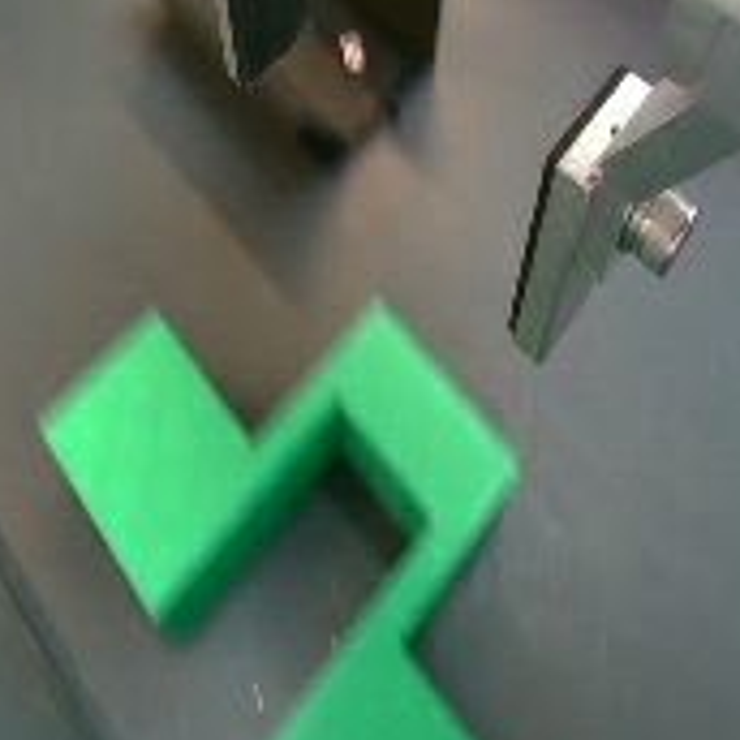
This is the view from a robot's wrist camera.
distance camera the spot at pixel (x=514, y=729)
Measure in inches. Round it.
It's roughly 8 inches from the lens.
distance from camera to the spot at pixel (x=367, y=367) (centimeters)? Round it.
Close to 22 centimeters.
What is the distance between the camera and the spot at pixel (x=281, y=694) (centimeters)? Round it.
That's 21 centimeters.
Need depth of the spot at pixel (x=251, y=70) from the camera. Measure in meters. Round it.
About 0.16 meters.
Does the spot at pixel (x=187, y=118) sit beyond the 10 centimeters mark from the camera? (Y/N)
Y
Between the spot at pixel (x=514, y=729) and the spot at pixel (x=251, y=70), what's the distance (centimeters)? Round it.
It comes to 16 centimeters.
